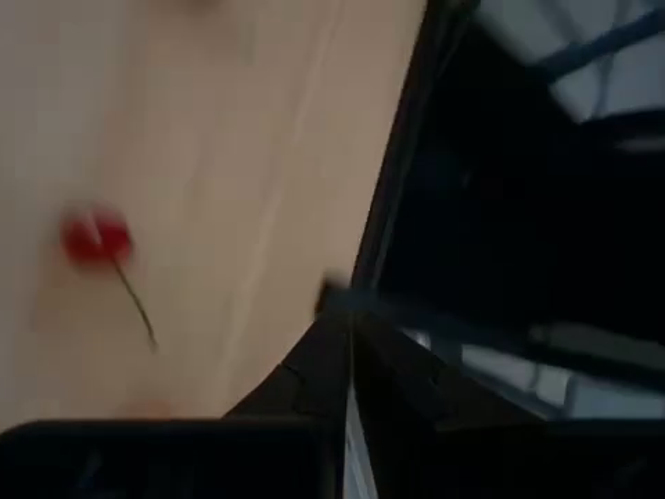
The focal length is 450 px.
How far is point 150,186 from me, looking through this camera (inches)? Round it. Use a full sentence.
Along the camera's viewing axis, point 150,186 is 7 inches out.
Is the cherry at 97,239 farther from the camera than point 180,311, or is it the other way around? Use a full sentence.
Out of the cherry at 97,239 and point 180,311, the one further from the camera is point 180,311.
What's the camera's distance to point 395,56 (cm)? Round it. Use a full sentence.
The distance from the camera to point 395,56 is 26 centimetres.
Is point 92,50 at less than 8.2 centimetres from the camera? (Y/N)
N
